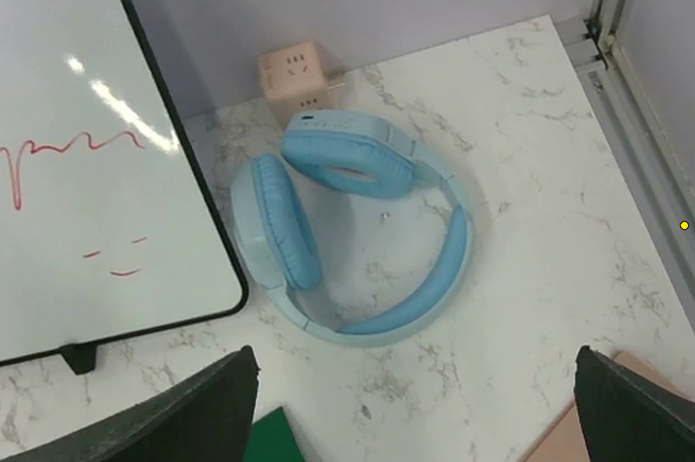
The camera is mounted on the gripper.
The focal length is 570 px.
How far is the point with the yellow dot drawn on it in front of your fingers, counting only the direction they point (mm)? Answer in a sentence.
It's 284 millimeters.
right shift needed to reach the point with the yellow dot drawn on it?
yes
